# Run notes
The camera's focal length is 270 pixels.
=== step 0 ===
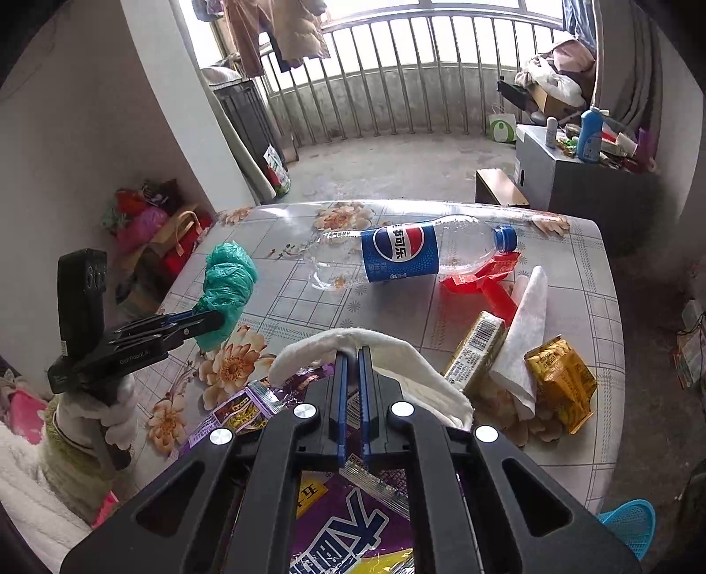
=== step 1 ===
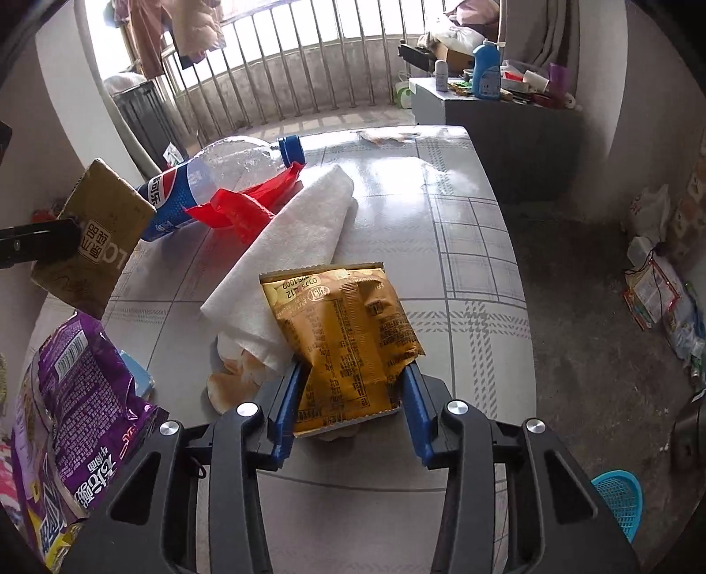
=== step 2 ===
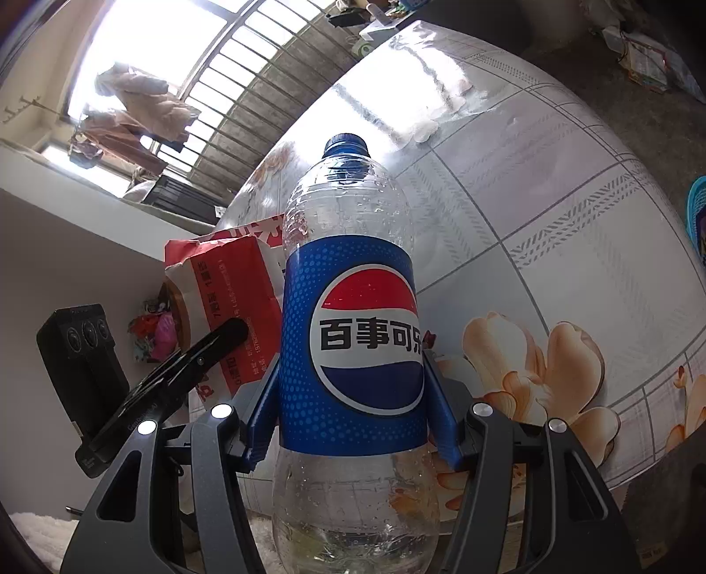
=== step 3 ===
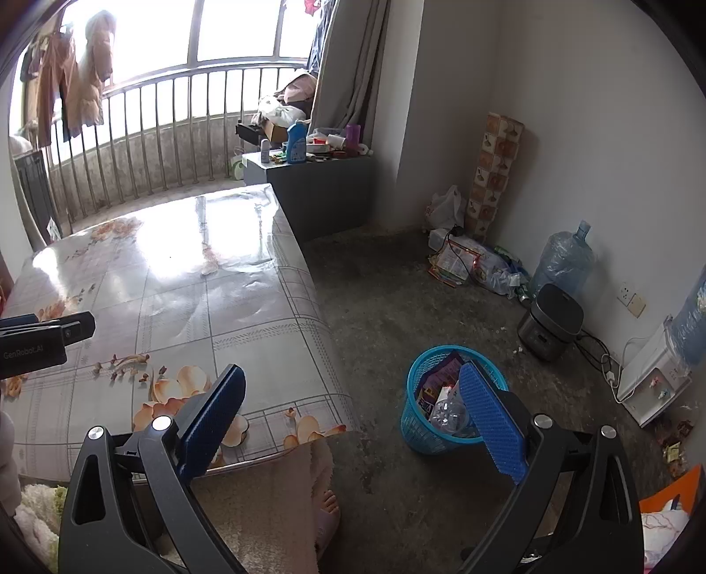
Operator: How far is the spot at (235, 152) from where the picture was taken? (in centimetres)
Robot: 203.7
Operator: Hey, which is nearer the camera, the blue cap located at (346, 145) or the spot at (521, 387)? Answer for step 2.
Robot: spot at (521, 387)
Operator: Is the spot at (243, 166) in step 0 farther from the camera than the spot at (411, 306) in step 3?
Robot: Yes.
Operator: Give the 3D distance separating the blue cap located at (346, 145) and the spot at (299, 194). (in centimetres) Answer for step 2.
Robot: 5.3
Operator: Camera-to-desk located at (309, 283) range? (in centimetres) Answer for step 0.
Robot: 35.3
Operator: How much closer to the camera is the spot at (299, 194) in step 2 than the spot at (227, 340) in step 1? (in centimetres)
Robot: 3.1
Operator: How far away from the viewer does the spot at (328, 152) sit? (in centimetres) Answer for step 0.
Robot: 201.1
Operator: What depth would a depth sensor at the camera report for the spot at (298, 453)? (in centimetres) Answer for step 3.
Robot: 25.9
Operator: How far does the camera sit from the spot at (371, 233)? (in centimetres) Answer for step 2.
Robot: 10.5
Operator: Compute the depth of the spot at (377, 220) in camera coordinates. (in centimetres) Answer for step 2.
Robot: 11.0
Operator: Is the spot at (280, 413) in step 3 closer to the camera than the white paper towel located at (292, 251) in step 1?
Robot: No.
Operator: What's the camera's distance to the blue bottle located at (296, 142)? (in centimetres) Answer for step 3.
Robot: 100.2
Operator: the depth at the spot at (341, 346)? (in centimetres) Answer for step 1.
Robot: 10.7
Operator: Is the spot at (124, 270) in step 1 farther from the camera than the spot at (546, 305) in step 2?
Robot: Yes.
